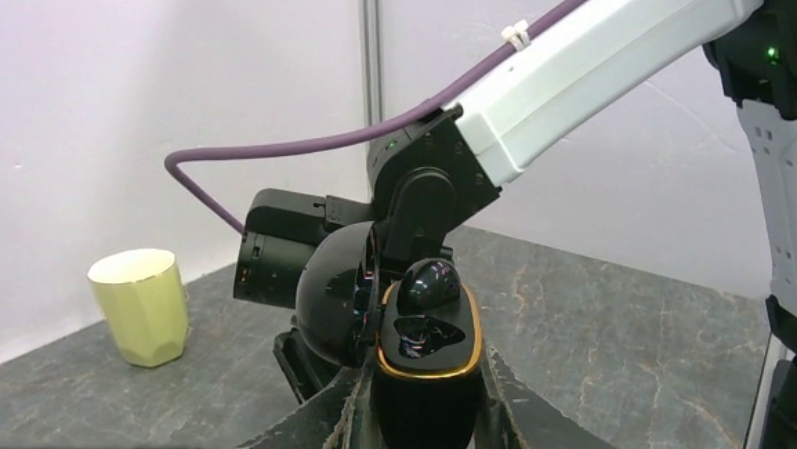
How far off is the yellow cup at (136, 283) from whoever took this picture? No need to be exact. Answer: approx. 0.53m
